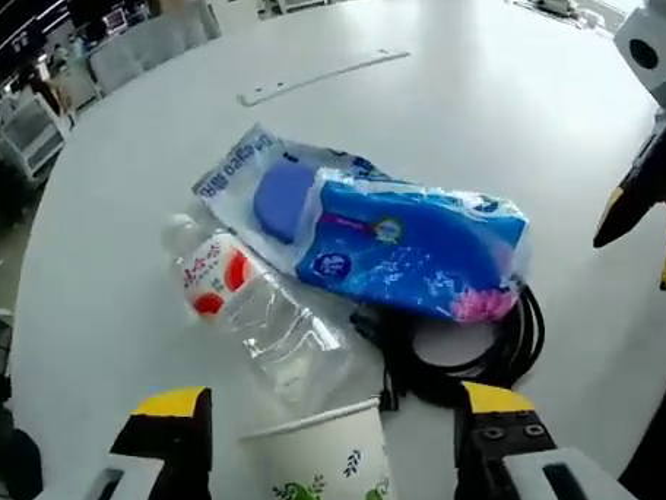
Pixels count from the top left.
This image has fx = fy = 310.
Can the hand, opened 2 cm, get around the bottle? no
